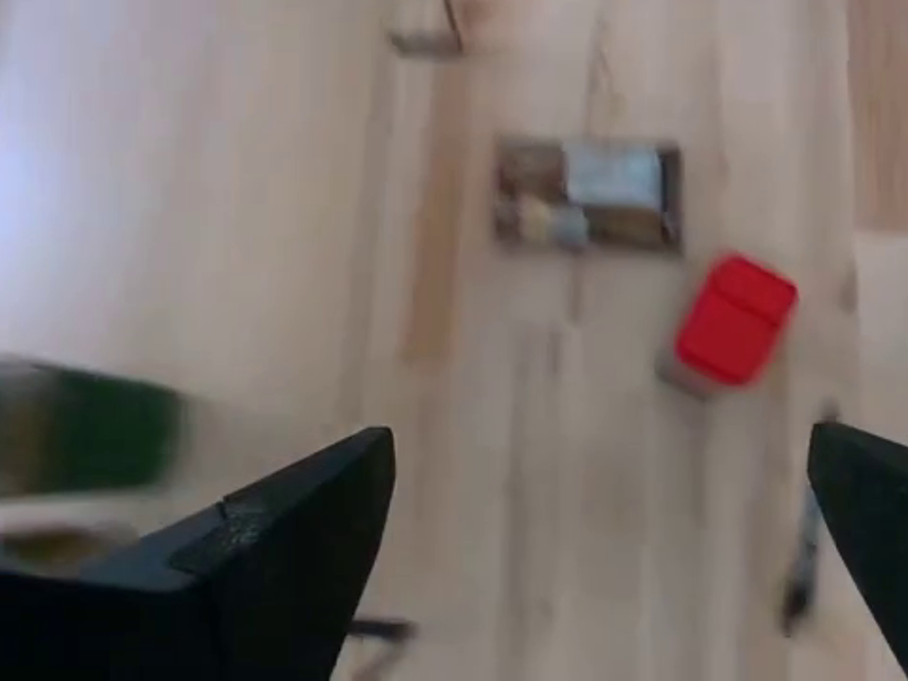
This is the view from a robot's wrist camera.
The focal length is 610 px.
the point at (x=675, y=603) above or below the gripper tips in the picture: Below.
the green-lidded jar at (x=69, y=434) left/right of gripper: Left.
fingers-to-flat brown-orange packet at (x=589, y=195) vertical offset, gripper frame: Up 0.9 cm.
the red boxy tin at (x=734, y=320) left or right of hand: Right.
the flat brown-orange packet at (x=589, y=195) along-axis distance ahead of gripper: 32.3 cm.
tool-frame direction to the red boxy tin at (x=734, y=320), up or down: Down.
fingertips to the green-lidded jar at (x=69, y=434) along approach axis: 18.1 cm.
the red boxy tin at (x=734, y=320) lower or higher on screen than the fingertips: Higher.
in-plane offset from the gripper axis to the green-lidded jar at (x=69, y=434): Left 25.3 cm / down 9.5 cm.
